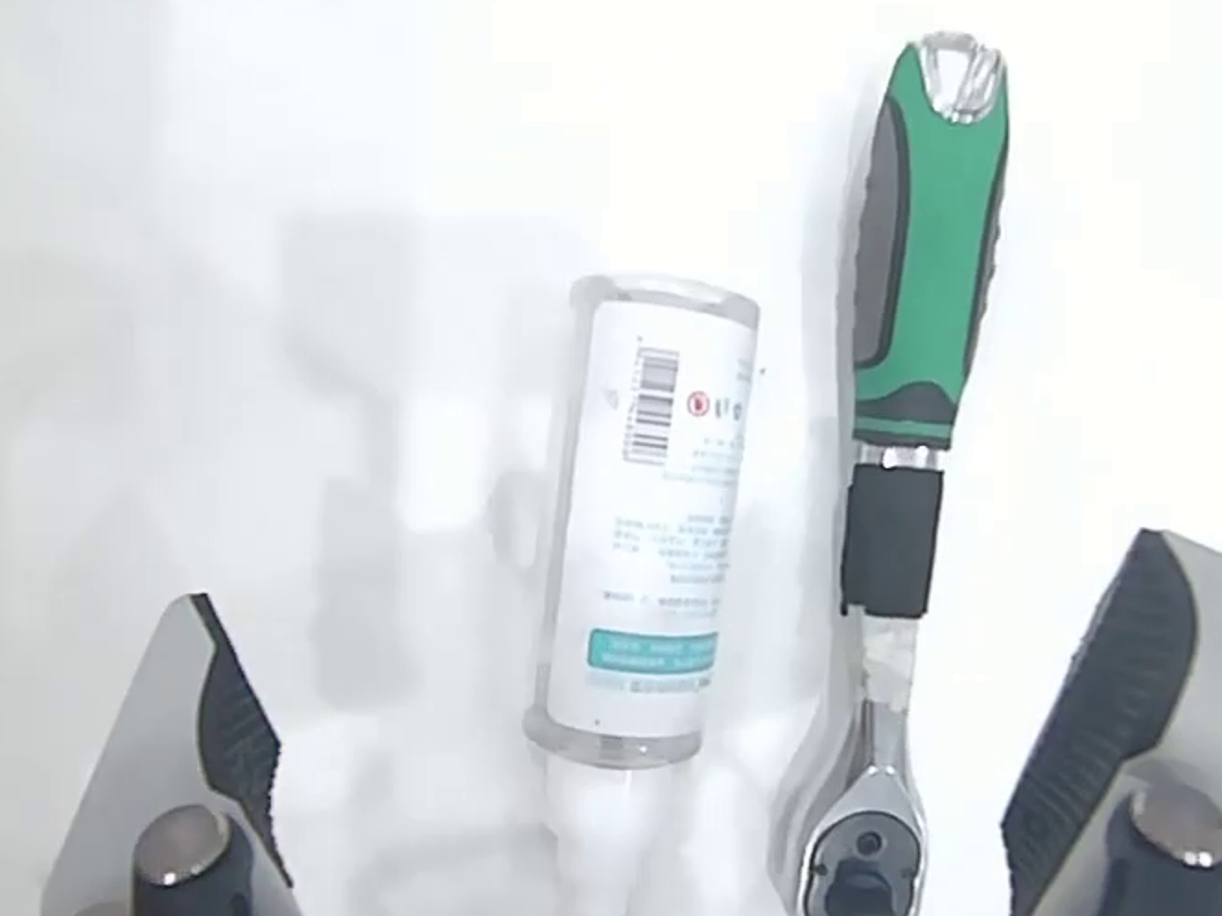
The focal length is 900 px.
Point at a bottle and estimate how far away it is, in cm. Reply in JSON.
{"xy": [642, 522], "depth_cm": 18.2}
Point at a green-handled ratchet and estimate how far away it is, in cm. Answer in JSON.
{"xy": [846, 852], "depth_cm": 19.6}
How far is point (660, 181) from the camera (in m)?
0.202
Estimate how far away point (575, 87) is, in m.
0.198
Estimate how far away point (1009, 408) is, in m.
0.213
